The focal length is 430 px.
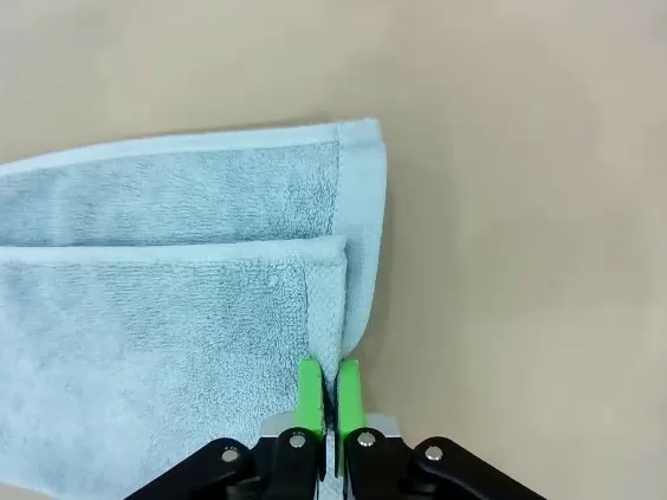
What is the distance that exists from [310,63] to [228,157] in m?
0.053

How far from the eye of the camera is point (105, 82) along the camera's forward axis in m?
0.166

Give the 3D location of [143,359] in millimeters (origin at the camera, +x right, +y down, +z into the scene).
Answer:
(-81, 47, 167)

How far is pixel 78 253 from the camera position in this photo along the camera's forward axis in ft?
0.526

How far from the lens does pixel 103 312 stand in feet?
0.536

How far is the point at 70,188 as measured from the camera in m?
0.160

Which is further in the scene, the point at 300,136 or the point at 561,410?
the point at 561,410

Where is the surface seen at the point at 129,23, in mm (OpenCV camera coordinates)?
(-93, -106, 163)

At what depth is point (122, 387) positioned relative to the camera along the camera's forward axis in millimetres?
169

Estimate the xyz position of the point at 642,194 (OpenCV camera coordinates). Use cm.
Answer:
(15.3, -2.9, 17.2)

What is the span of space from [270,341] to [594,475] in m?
0.204

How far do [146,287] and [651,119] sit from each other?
0.819ft

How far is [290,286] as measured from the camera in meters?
0.156

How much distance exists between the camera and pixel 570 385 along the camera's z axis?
184 millimetres

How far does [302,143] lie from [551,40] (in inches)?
5.00

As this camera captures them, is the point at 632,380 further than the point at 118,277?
Yes

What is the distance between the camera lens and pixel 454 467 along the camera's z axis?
86 mm

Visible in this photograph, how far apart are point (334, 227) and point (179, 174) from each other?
0.211 ft

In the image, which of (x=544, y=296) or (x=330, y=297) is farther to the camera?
(x=544, y=296)

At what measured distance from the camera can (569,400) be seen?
0.607 ft

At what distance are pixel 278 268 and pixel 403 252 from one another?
5.4cm
